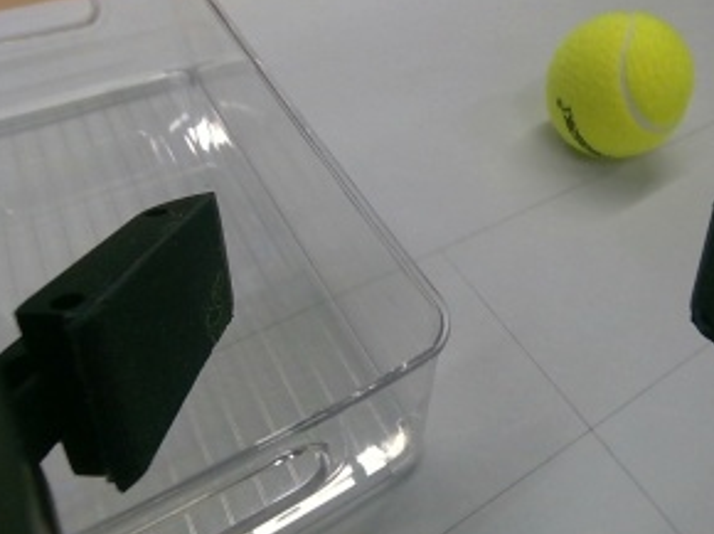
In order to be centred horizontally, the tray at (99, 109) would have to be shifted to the right.
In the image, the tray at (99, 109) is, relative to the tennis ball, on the left.
